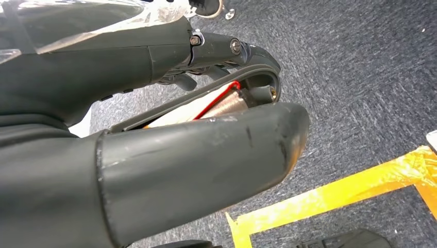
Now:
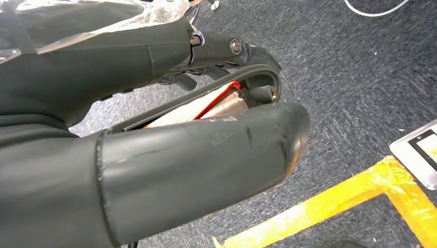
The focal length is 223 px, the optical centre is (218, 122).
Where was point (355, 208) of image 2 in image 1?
[378, 198]
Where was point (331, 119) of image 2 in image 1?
[361, 102]
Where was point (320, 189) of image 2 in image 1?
[341, 175]
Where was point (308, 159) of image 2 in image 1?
[331, 144]
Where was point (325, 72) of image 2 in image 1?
[360, 50]
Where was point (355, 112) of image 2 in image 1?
[390, 97]
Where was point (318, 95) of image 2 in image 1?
[349, 76]
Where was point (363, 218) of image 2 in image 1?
[385, 208]
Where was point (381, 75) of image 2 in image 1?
[426, 56]
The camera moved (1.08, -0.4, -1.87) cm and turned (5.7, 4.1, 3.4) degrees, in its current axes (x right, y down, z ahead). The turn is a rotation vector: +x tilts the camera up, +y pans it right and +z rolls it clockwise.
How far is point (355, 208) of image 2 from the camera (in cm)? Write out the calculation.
Match in image 1: (378, 198)
Lens distortion: small
Without the rotation = (378, 198) rotated by (-5.7, -4.1, -3.4) degrees = (365, 210)
Shift in x = 365 - 355 = 10 px
Pixels from centre = 365 - 218 = 147 px
Depth = (focal length × move right - pixels from centre × move ahead) / shift = (223 × 1.08 - 147 × (-1.87)) / 10 = (240.84 - (-274.89)) / 10 = 515.73 / 10 = 51.6 cm
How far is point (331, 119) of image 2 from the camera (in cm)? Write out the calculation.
Match in image 1: (361, 102)
Lens distortion: small
Without the rotation = (361, 102) rotated by (-5.7, -4.1, -3.4) degrees = (338, 117)
Shift in x = 338 - 331 = 7 px, too small to triangulate
Depth by eye ≈ 60.3 cm
